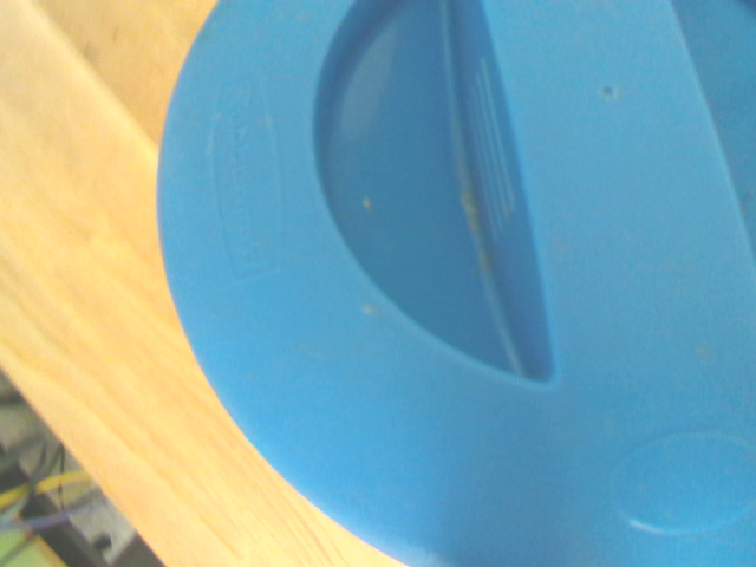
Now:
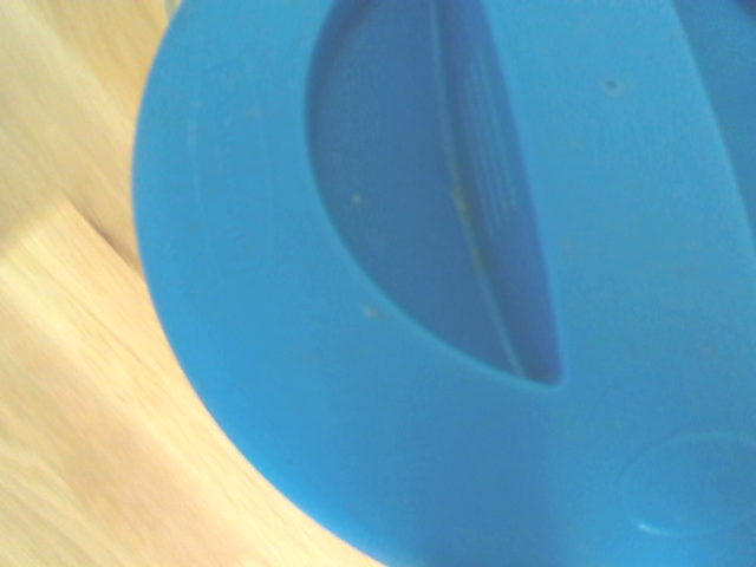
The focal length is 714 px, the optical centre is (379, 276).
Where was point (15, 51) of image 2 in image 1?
out of view
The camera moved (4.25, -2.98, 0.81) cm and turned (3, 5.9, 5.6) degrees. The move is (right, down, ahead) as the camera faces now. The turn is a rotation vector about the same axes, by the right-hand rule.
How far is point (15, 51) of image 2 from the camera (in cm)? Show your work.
In image 1: out of view, so can't triangulate
Estimated depth ~ 36.3 cm
